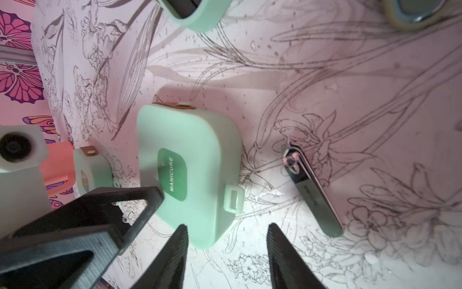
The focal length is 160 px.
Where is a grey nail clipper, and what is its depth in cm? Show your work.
Position in the image: (297, 166)
Edge pixels: (300, 194), (319, 184)
Span in pixels = sqrt((319 - 300)^2 + (194 - 184)^2) = 21 px
Actual span ≈ 1.2 cm
Distance = focal length * actual span / span in pixels = 160 * 1.2 / 21 = 9.1 cm
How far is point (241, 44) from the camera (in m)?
0.11
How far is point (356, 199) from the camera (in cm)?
9.1
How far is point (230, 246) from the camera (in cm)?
15.3
